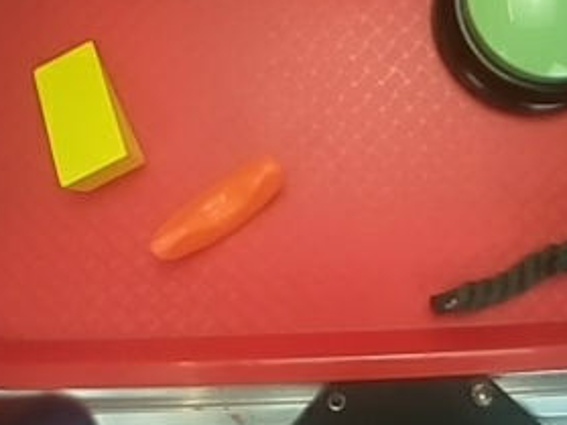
In image terms, the vertical direction the yellow wedge must move to reach the green button is up.
To reach the yellow wedge, the green button would have to move horizontally in the image, toward the left.
